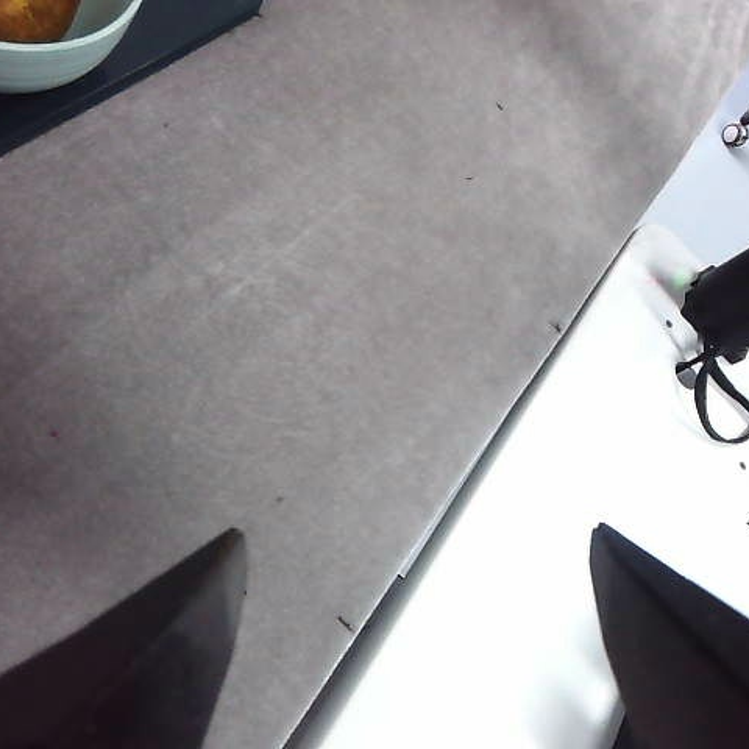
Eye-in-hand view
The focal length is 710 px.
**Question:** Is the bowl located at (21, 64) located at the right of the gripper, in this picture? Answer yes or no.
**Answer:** No.

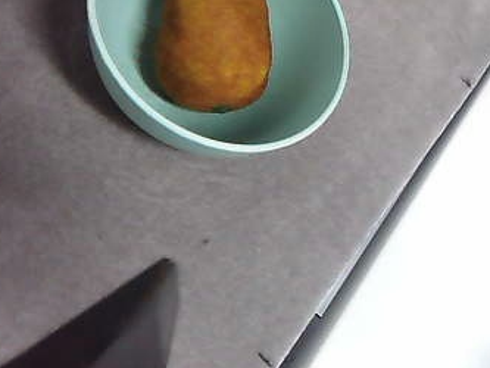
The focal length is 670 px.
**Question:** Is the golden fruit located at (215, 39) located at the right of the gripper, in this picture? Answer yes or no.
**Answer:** No.

